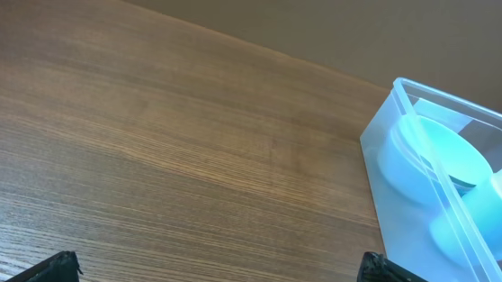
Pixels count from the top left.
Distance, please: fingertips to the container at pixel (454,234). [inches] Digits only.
9.1
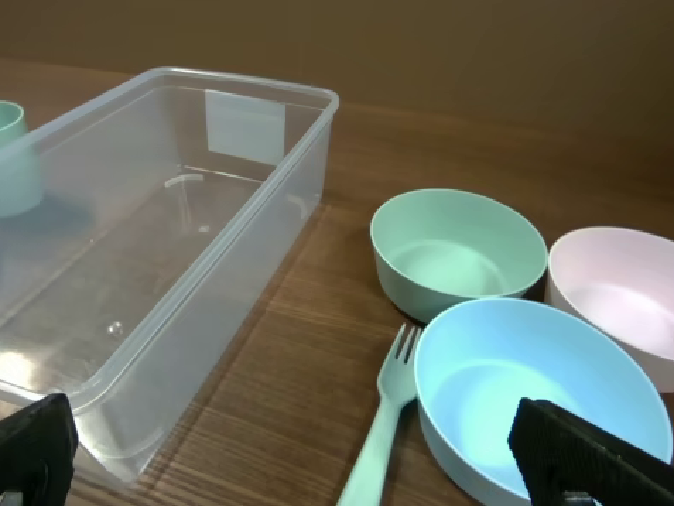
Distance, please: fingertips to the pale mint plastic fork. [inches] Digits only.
7.9
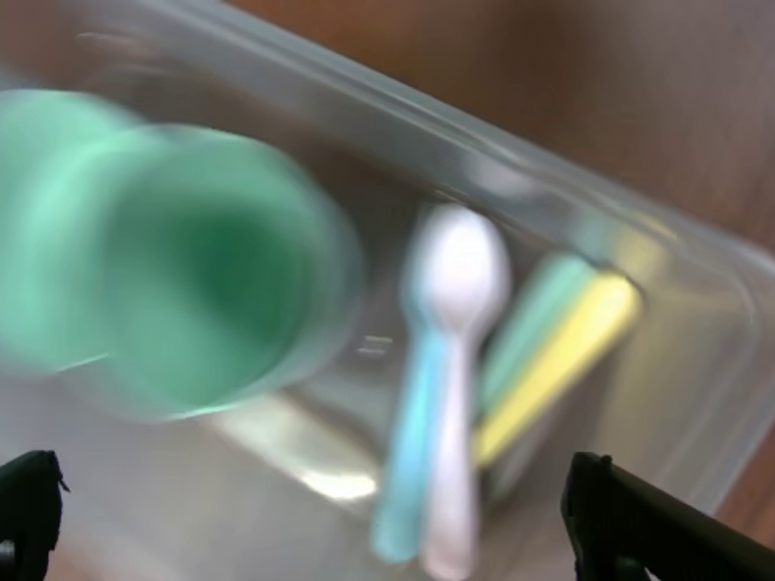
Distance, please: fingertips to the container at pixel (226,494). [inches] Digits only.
8.1
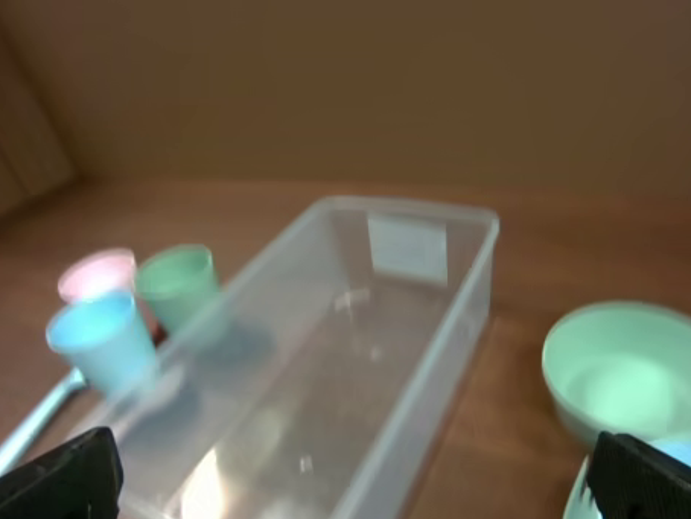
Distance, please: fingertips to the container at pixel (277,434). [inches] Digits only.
12.7
